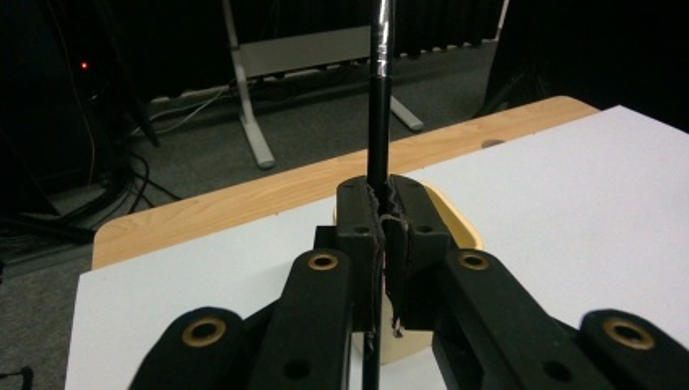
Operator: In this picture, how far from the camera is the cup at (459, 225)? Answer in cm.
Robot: 23.9 cm or so.
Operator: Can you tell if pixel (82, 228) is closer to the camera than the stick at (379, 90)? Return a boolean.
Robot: False
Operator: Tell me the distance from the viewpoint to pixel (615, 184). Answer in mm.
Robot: 436 mm, roughly.
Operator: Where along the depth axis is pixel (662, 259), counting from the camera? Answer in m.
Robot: The camera is 0.351 m from pixel (662, 259).
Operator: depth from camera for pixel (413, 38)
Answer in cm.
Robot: Roughly 233.7 cm from the viewpoint.
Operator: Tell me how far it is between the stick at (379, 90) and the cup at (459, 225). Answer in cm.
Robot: approx 16.1 cm
